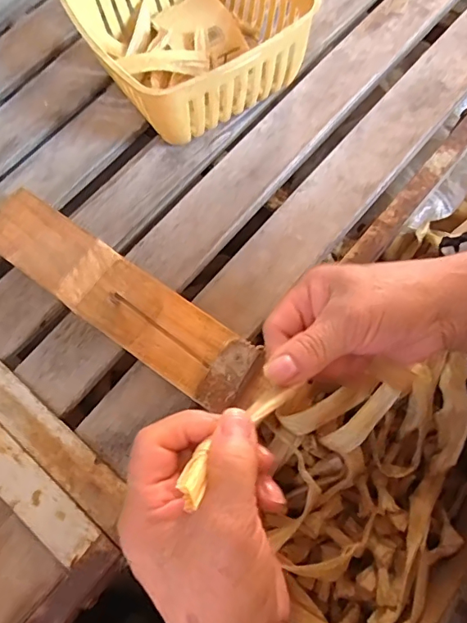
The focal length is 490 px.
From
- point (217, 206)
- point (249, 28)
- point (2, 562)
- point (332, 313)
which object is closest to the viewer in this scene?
point (332, 313)

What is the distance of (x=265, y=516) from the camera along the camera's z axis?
18.20 inches

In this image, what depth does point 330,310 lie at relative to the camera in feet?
0.90

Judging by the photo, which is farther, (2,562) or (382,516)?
(382,516)

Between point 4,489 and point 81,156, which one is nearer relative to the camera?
point 4,489

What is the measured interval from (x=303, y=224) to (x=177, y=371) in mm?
169

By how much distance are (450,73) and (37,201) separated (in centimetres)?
41.2

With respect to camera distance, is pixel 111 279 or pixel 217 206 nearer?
pixel 111 279

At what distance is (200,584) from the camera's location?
0.682ft

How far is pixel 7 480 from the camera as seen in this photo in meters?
0.37

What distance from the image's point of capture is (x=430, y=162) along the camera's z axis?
44.9cm

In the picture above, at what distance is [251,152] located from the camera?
1.492ft

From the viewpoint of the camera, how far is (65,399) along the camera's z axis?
390 millimetres

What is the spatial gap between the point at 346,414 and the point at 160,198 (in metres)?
0.27

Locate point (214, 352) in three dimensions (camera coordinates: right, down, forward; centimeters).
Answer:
(-1.5, 3.1, 37.3)

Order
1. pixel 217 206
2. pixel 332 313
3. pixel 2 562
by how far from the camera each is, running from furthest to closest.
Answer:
pixel 217 206, pixel 2 562, pixel 332 313

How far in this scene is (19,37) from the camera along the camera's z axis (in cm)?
52.5

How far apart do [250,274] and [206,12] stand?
271mm

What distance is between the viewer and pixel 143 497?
22.6 cm

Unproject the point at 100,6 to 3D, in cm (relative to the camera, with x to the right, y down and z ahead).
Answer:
(-12.7, -29.1, 46.7)

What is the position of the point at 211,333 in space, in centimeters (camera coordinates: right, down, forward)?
(-1.7, 1.7, 37.8)

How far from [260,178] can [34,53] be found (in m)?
0.29

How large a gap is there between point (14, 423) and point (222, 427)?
225mm
